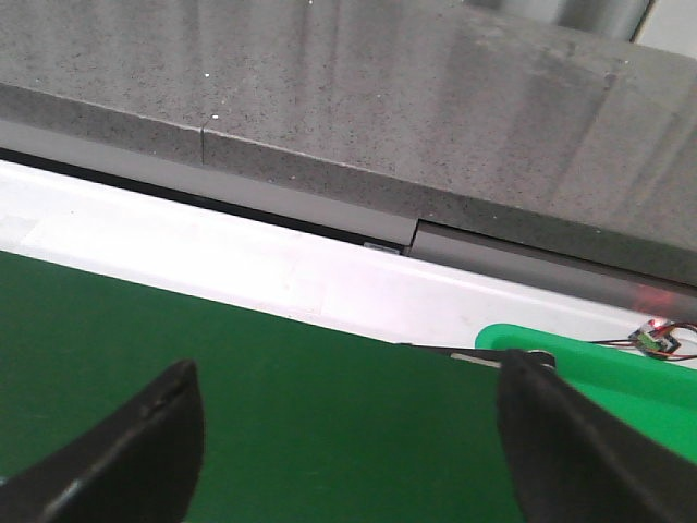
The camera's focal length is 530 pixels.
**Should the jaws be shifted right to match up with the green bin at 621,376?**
Yes.

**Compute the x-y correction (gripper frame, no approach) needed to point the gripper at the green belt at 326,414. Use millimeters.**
16 millimeters left; 141 millimeters down.

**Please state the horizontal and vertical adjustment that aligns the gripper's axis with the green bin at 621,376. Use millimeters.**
231 millimeters right; 194 millimeters down.

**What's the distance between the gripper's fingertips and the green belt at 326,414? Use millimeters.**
~226 millimeters.

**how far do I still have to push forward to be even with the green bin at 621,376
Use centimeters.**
~29.9 centimeters.

